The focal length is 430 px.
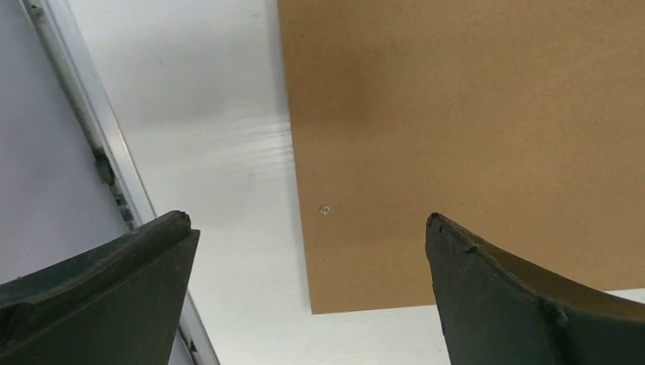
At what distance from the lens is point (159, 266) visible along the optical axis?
116 millimetres

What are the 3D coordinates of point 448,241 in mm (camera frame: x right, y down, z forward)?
(36, 17, 120)

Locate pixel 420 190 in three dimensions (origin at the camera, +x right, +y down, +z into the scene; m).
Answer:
(0.050, 0.004, 0.217)

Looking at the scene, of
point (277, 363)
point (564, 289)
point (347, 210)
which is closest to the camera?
point (564, 289)

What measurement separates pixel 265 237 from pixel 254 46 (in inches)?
3.98

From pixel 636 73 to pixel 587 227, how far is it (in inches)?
3.41

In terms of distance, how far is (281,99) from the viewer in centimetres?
19.0

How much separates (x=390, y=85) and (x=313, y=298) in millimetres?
134

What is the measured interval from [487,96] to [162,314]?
160mm

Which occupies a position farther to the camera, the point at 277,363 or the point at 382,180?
the point at 277,363

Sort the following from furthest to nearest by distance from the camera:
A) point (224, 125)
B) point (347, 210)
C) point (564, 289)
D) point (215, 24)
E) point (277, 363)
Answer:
1. point (277, 363)
2. point (347, 210)
3. point (224, 125)
4. point (215, 24)
5. point (564, 289)

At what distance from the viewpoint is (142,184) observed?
211mm

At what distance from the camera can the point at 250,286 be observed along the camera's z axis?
0.810 ft

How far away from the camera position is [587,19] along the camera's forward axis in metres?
0.176

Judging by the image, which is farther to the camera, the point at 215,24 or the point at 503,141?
the point at 503,141

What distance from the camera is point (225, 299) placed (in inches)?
9.90

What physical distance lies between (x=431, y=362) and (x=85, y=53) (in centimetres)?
27.3

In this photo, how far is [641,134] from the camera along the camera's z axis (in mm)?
206

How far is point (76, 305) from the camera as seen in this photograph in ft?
0.258

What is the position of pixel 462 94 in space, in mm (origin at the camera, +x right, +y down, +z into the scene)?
(64, -40, 191)

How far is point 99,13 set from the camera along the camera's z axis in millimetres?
169

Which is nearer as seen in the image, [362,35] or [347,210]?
[362,35]
